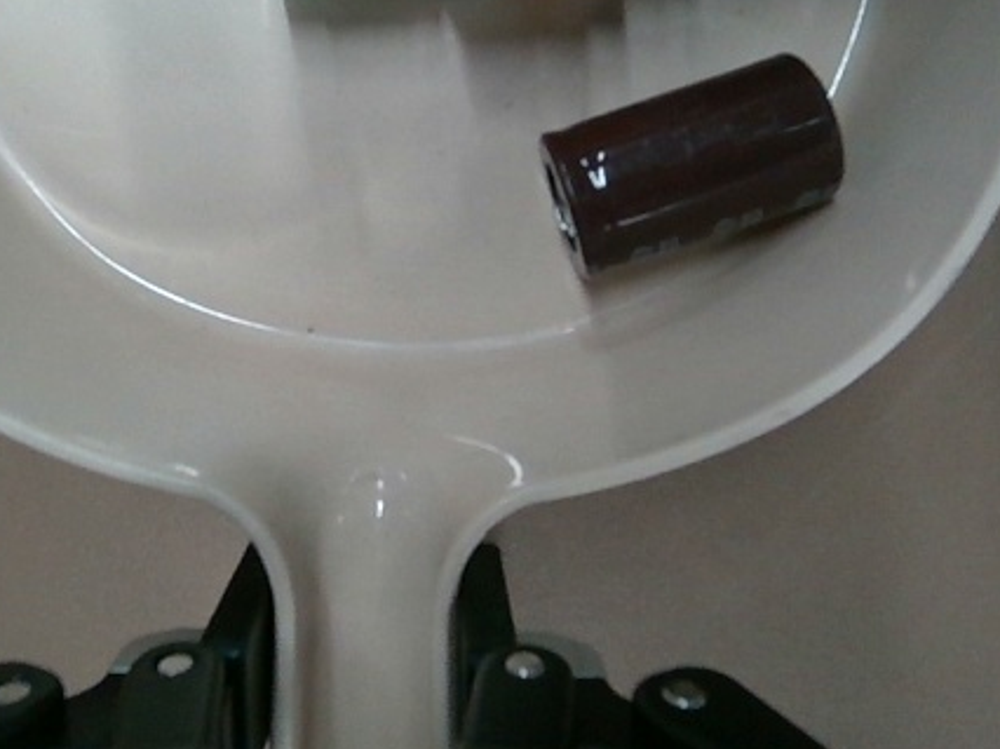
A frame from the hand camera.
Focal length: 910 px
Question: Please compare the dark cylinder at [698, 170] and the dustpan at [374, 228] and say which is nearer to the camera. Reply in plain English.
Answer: The dark cylinder at [698, 170] and the dustpan at [374, 228] differ in depth, and the closer of them is the dark cylinder.

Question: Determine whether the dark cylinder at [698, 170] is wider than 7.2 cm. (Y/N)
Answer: N

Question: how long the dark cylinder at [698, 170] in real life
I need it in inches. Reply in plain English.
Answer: The longest measurement of the dark cylinder at [698, 170] is around 2.4 in.

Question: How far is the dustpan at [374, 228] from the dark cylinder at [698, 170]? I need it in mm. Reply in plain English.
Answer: Taking depth into account, the dustpan at [374, 228] and the dark cylinder at [698, 170] are 74 mm apart.

